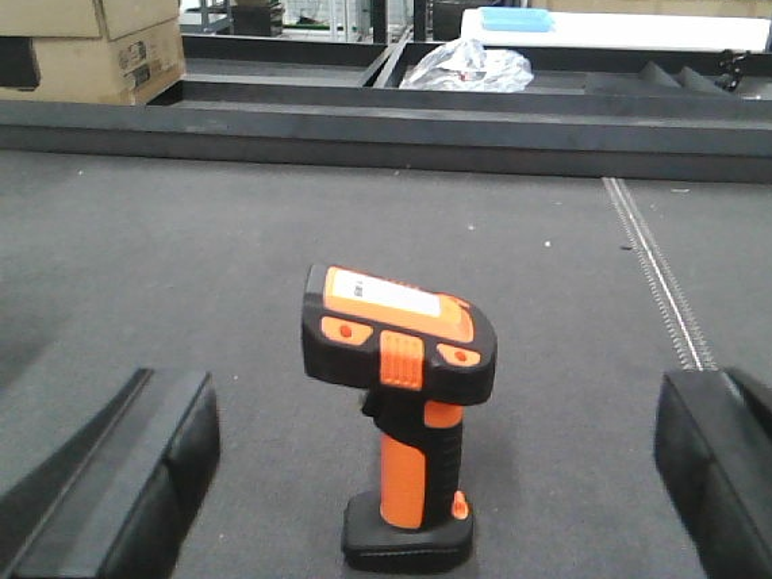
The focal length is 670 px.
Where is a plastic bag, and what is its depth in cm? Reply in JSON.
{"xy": [461, 65], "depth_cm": 164.0}
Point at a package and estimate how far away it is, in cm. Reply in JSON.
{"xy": [88, 25], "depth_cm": 93.5}
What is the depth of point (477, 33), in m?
2.10
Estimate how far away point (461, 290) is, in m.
0.67
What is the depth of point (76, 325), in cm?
61.6
